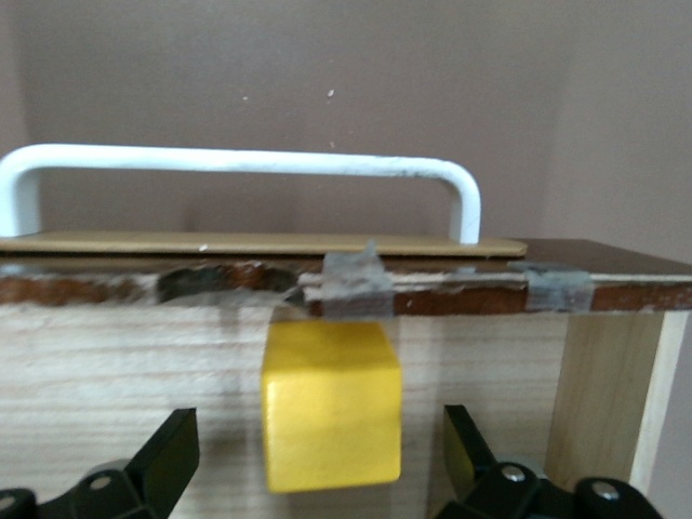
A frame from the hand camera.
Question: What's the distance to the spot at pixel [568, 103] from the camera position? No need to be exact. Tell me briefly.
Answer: The depth is 12 inches.

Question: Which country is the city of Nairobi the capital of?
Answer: Nairobi is the capital of Kenya.

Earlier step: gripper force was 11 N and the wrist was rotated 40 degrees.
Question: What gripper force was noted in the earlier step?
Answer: 11 N

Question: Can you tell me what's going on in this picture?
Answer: Two black gripper fingers reach toward a yellow block in front of pale wood, below a worn, taped edge with a white handle above it.

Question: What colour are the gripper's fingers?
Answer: They are black.

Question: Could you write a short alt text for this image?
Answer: A robot gripper facing a yellow block on a wooden structure with a handle on top.

